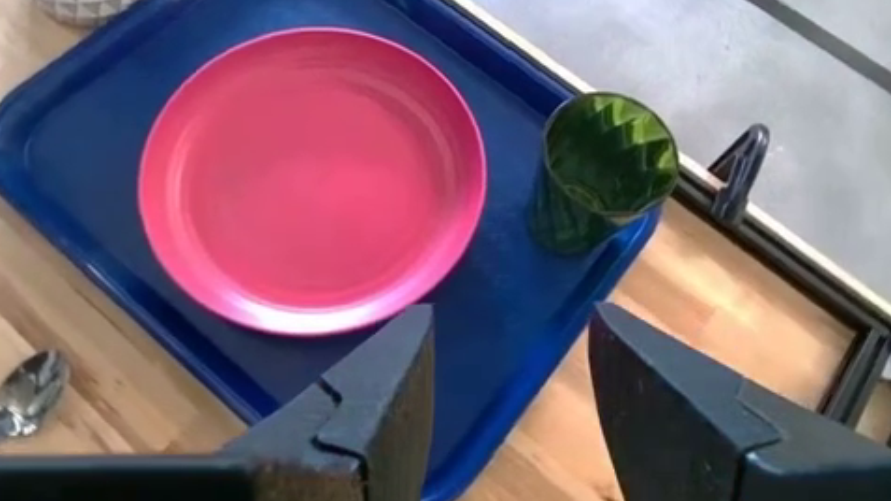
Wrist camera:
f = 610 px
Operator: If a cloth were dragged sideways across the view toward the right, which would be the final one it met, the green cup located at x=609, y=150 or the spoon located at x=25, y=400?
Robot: The green cup
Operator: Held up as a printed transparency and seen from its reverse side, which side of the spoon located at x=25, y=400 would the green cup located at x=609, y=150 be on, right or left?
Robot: Left
